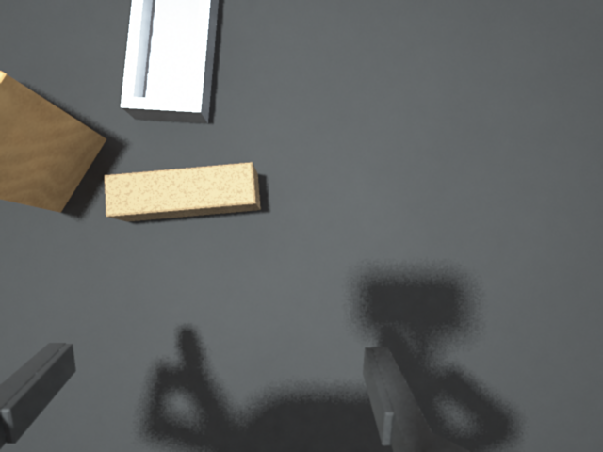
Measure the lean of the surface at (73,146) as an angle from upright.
0 degrees
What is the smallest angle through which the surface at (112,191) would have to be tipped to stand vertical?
90 degrees
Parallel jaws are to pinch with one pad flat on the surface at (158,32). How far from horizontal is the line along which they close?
90 degrees
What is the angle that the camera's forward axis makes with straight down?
5 degrees
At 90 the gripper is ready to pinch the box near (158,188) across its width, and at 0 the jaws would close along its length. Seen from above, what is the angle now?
6 degrees
